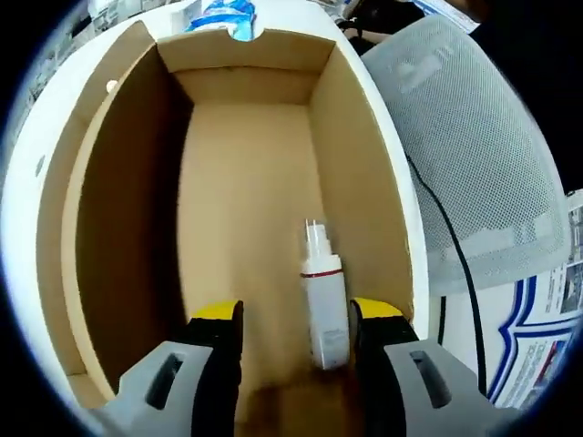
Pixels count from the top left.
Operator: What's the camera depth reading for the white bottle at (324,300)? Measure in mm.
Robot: approx. 123 mm
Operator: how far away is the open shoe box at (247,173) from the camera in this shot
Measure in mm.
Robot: approx. 157 mm
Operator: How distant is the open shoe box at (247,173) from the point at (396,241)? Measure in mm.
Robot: approx. 126 mm
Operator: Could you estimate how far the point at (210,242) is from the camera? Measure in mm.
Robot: approx. 136 mm
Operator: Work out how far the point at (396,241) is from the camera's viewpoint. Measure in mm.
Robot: approx. 86 mm
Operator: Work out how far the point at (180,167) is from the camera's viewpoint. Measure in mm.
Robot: approx. 141 mm
